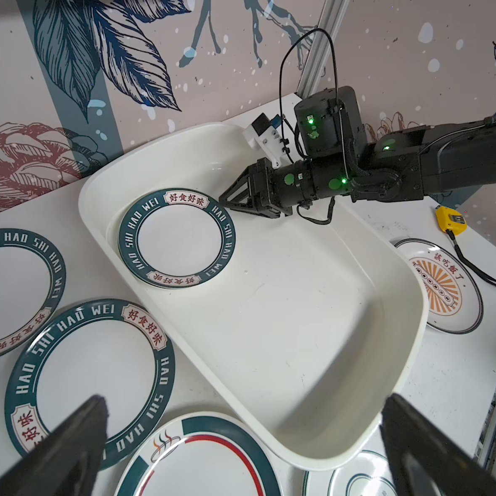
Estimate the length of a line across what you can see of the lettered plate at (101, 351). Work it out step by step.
Physical size: about 18.0 cm
Opposite edges: (14, 367), (170, 394)
Size in the image = sqrt((170 - 14)^2 + (394 - 367)^2) = 158 px
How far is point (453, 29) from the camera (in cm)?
55.3
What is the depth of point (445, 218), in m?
0.614
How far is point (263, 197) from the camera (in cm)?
40.1
